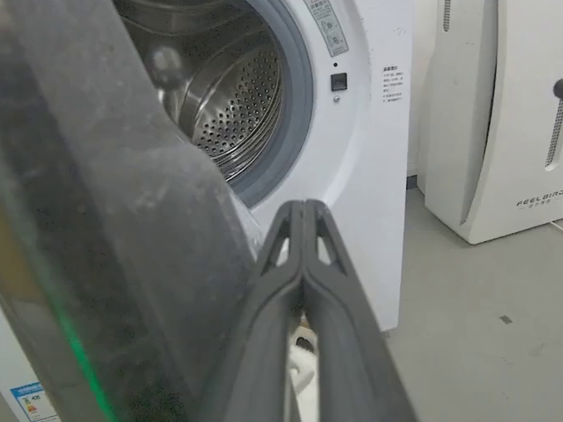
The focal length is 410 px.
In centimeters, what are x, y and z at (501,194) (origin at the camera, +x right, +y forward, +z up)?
(49.2, 87.1, 3.6)

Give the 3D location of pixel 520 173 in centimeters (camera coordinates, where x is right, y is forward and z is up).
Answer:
(52.8, 85.2, 8.1)

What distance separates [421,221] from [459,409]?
1.786 feet

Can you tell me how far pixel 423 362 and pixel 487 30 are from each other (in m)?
0.620

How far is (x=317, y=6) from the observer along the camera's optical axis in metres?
0.455

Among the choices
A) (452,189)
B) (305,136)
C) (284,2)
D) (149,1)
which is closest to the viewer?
(284,2)

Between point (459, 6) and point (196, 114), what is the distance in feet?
1.876

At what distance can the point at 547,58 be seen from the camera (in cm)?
71.8

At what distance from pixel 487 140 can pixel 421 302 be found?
37.6 cm

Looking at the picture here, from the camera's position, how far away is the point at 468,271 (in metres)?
0.875

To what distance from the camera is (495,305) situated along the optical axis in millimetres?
781

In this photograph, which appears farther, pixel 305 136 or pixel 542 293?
pixel 542 293

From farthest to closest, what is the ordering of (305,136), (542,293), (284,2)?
(542,293), (305,136), (284,2)

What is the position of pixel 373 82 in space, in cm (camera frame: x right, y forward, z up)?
(11.5, 49.7, 16.3)

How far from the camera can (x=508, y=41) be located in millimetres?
685

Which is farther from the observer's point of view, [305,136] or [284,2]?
[305,136]

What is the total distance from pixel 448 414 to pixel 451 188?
0.528 m

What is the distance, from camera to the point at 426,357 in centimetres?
70.2

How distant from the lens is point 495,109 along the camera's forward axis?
76.5cm

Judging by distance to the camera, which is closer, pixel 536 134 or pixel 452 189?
pixel 536 134

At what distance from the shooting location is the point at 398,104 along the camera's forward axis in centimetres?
52.0

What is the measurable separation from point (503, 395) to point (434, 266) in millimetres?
327

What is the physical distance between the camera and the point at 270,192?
0.553 metres
